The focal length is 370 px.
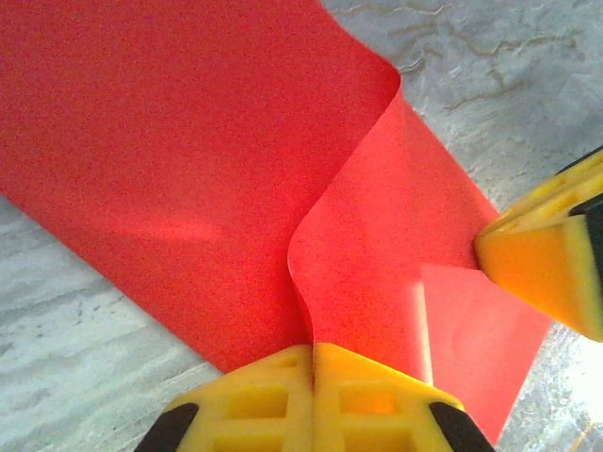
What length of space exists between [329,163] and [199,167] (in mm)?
35

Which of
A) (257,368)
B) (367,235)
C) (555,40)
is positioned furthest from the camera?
(555,40)

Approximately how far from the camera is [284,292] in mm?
96

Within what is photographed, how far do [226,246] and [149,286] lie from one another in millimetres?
20

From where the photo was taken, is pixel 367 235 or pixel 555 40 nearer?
pixel 367 235

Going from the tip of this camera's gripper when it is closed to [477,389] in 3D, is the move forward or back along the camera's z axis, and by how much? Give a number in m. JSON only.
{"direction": "forward", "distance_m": 0.026}

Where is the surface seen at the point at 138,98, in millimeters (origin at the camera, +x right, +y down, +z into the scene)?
(-40, -31, 88)

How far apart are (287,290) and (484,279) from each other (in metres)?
0.07

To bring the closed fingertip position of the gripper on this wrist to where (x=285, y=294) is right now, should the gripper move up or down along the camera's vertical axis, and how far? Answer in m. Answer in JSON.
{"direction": "up", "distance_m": 0.017}

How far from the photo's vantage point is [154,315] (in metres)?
0.09

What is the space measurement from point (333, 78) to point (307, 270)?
0.06 meters

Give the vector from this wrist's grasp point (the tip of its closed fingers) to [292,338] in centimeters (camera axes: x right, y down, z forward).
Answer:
(-0.5, -0.6, 0.3)

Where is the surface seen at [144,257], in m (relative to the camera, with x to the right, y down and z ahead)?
(-0.038, 0.007, 0.086)

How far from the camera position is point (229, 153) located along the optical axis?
0.10 meters

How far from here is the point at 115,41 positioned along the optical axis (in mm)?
88

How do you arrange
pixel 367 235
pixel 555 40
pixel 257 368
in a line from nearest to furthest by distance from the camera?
pixel 257 368, pixel 367 235, pixel 555 40

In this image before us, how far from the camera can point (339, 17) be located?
115mm

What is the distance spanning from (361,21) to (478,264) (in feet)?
0.29

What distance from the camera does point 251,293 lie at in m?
0.09

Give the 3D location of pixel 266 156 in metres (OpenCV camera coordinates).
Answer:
(-0.011, -0.018, 0.098)

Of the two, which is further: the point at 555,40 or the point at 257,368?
the point at 555,40

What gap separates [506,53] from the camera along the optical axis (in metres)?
0.14

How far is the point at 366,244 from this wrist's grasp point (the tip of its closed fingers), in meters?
0.04

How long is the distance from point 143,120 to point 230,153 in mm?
22

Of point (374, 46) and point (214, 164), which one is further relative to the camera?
point (374, 46)

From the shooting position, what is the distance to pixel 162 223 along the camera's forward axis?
87mm

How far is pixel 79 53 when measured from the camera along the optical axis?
84mm
